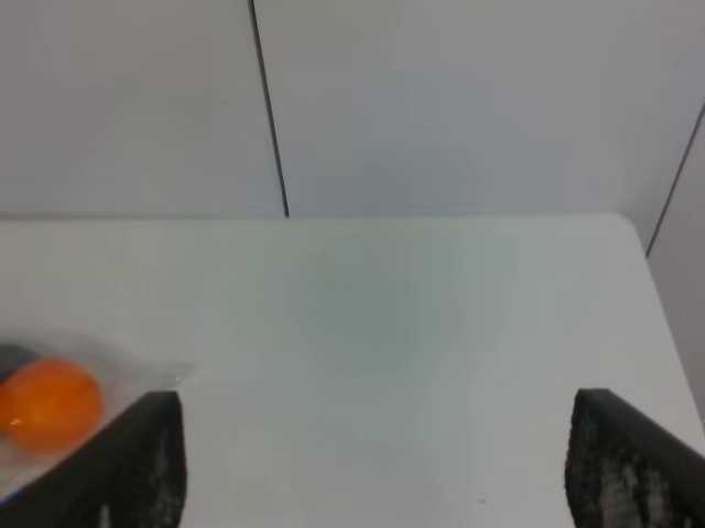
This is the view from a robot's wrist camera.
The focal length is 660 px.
camera-nearest of the spot at pixel (345, 415) and the spot at pixel (542, 194): The spot at pixel (345, 415).
depth at the spot at pixel (54, 107): 0.608 m.
larger camera distance the spot at pixel (690, 92) or the spot at pixel (622, 235): The spot at pixel (622, 235).
the spot at pixel (153, 90) z distance from camera: 0.592 m.
